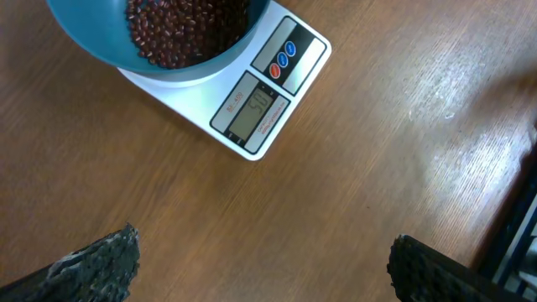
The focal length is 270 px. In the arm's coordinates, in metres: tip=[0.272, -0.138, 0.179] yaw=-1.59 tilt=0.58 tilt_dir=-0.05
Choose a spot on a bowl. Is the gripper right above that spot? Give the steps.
Bowl: at (159, 38)
Where the gripper would land: (264, 206)
Gap right in the image ≈ -0.100 m
Gap up in the image ≈ 0.156 m
Image right, in the arm's axes = (cos(yaw), sin(yaw)) = (cos(-1.59), sin(-1.59)) = (-0.019, -1.000)
Image up, in the arm's axes = (-sin(yaw), cos(yaw)) = (1.000, -0.019)
Move = gap right · image right + gap up · image up = -0.100 · (-0.019, -1.000) + 0.156 · (1.000, -0.019) = (0.158, 0.097) m
Target = tip + move = (0.272, -0.138) + (0.158, 0.097) = (0.430, -0.041) m
Distance to move = √(0.158² + 0.097²) = 0.185 m
Lined up (within 0.02 m)? 0.185 ≥ 0.02, so no
